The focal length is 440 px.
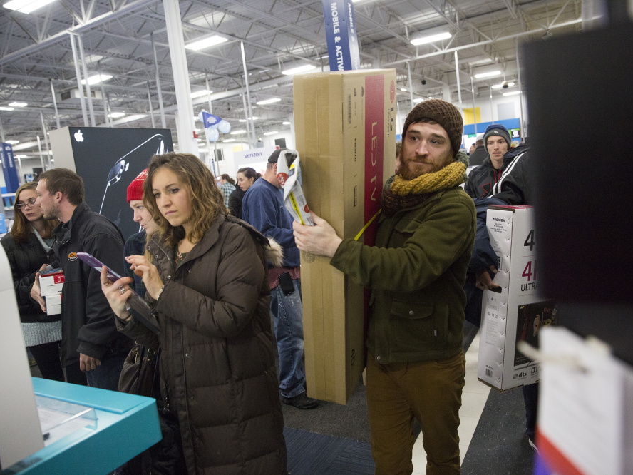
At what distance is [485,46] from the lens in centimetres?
1200

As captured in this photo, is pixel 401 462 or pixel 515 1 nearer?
pixel 401 462

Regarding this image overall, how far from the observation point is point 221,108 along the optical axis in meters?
19.8

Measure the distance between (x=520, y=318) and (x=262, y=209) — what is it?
1.66 metres

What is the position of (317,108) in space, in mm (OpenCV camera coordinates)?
(3, -304, 1035)

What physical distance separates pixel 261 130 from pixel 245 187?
2150cm

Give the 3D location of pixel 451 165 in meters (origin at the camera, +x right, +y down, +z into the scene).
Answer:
(0.39, -0.21, 1.26)

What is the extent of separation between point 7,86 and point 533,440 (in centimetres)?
1561

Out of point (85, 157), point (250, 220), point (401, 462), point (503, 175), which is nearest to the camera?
point (401, 462)

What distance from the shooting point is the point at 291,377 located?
285 cm

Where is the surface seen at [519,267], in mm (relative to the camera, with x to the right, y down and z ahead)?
(788, 118, 1672)

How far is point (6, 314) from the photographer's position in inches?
27.6

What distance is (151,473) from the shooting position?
1.55 metres

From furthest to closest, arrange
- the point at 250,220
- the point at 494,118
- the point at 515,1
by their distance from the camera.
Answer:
the point at 494,118 > the point at 515,1 > the point at 250,220

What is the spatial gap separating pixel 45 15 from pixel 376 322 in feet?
32.8

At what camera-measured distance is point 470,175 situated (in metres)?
3.38

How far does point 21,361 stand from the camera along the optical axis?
2.33 ft

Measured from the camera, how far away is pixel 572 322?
0.78 ft

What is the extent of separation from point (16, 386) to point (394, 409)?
112 cm

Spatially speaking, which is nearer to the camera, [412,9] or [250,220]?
[250,220]

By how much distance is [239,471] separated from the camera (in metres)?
1.46

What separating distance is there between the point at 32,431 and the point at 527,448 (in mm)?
2124
